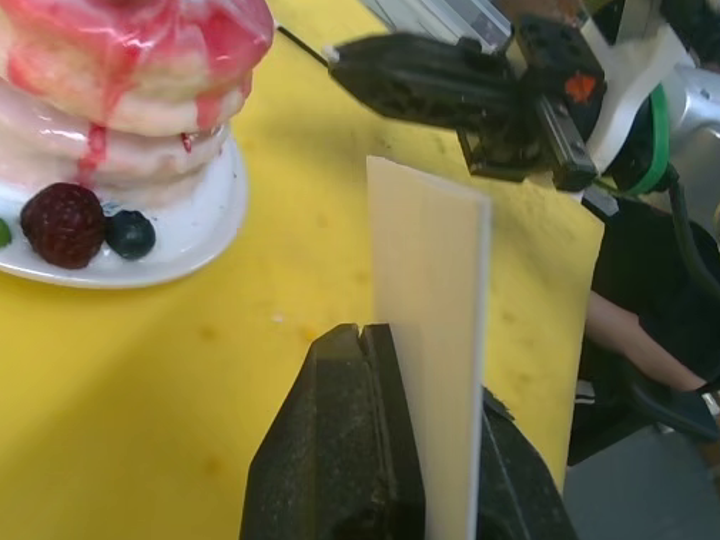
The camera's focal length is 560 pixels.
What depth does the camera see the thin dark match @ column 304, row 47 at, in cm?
27.7 centimeters from the camera.

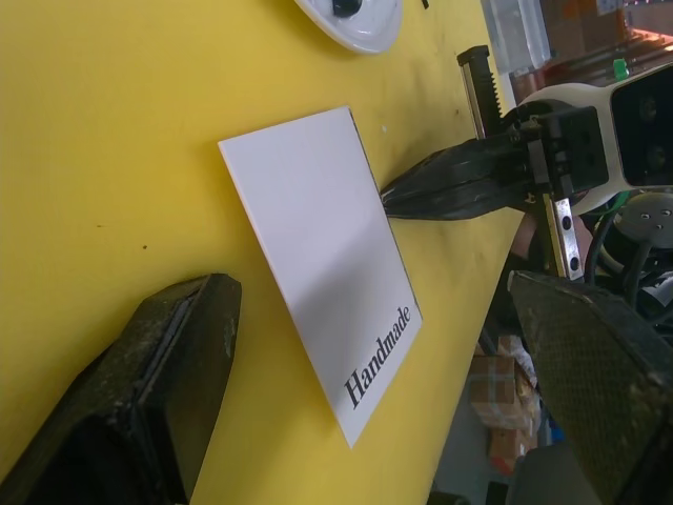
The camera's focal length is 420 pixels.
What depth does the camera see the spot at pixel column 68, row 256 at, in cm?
7.3 centimeters from the camera.

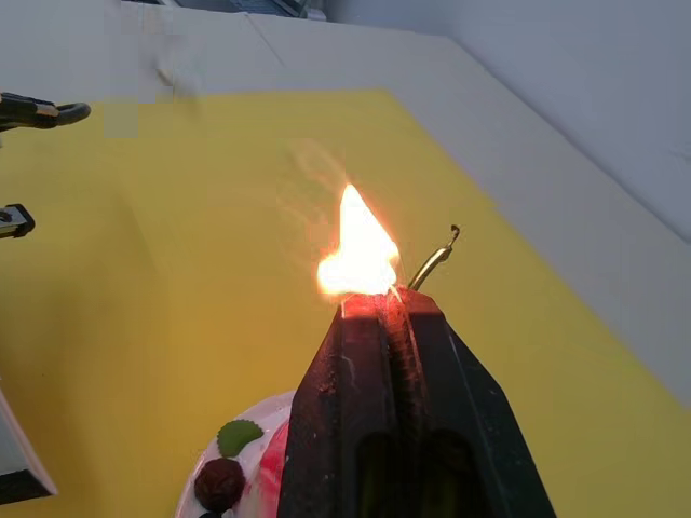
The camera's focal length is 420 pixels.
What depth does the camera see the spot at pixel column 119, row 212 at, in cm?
28.9 centimeters from the camera.

